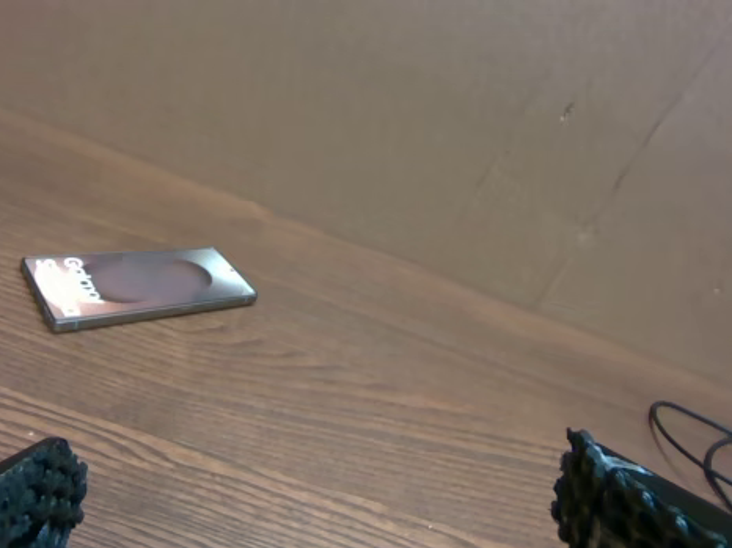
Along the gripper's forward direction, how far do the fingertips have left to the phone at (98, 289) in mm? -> ~252 millimeters.
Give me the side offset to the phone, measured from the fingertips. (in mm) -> 161 millimeters left.
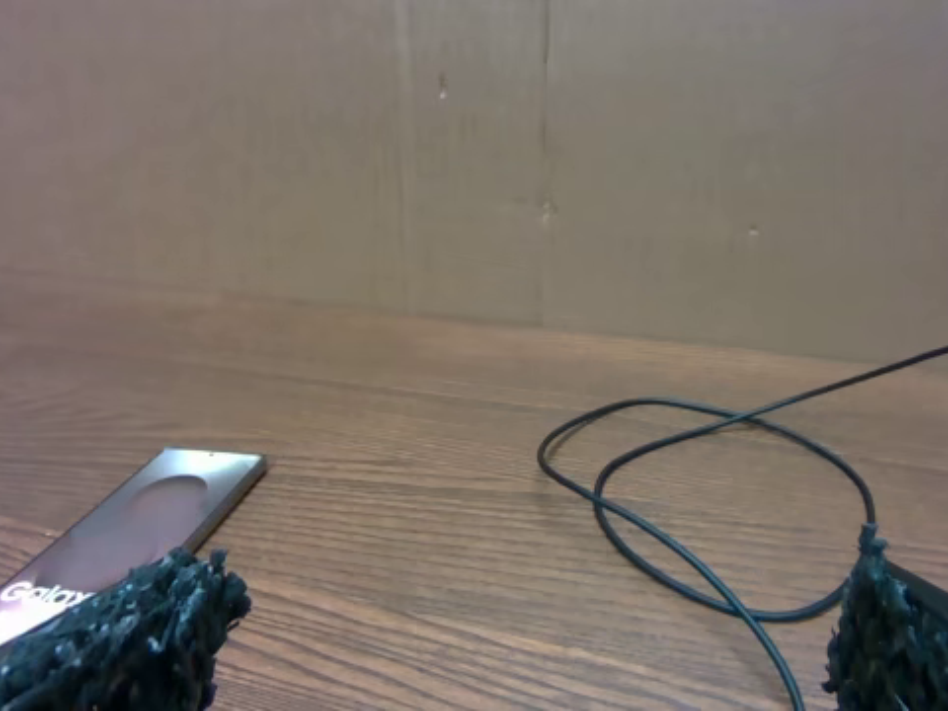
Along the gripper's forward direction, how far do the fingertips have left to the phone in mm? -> ~231 millimeters.
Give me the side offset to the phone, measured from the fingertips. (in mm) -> 225 millimeters left.
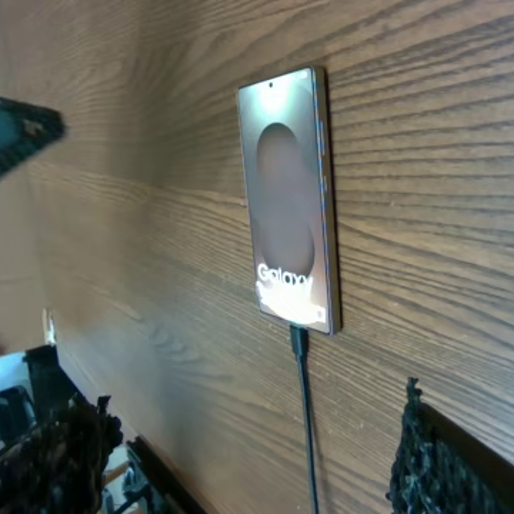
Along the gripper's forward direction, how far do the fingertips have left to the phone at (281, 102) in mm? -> ~226 millimeters.
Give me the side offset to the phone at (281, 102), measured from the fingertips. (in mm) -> 14 millimeters right.
